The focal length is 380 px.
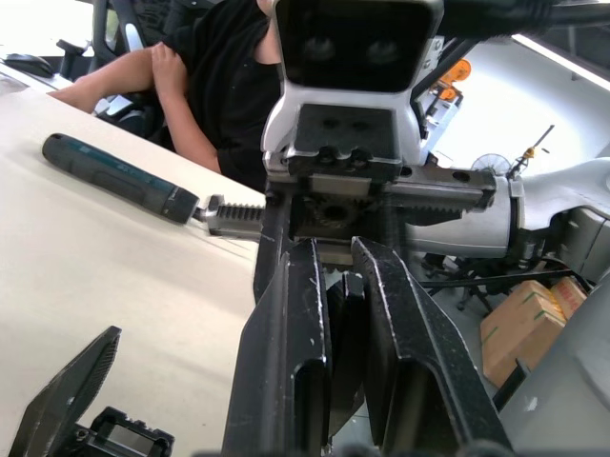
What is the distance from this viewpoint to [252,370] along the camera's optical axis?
0.193ft

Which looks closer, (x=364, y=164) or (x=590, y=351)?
(x=364, y=164)

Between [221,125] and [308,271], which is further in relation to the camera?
[221,125]

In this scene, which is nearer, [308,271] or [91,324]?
[308,271]

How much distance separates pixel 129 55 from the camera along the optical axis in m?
0.90

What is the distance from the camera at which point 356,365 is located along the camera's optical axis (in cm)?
7.6

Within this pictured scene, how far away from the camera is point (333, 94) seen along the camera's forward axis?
0.13 meters

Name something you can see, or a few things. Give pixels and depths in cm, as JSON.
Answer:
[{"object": "electric screwdriver", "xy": [115, 175], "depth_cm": 42.4}, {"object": "person", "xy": [211, 86], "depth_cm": 88.1}]

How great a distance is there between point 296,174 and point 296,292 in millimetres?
59

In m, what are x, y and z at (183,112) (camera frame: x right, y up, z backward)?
(-0.292, 0.274, -0.898)

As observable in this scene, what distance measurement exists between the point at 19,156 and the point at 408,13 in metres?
0.45

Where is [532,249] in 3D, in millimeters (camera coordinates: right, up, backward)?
(161, -16, -265)

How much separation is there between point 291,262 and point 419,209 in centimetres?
7.3

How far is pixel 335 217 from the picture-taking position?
0.14m

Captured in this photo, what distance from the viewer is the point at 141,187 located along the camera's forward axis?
43.2cm

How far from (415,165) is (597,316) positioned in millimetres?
182

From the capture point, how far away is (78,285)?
29.7 centimetres

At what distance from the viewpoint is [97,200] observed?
0.41 meters
